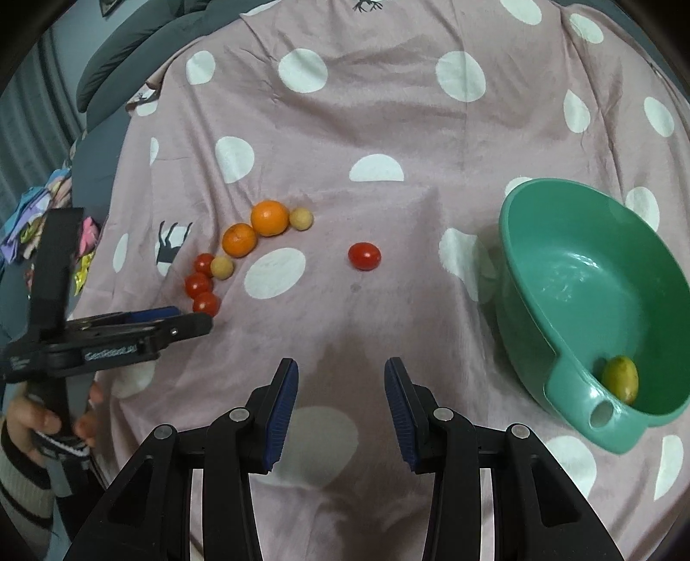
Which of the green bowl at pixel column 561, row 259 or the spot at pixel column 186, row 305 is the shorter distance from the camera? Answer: green bowl at pixel column 561, row 259
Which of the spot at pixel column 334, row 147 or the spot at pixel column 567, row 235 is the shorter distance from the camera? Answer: spot at pixel column 567, row 235
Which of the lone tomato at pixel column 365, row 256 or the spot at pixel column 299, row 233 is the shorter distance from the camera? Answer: lone tomato at pixel column 365, row 256
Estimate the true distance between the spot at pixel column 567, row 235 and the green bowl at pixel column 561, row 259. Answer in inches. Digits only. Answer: 1.0
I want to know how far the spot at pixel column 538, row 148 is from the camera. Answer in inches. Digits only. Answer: 9.9
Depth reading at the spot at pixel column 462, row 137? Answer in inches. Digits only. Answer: 10.7
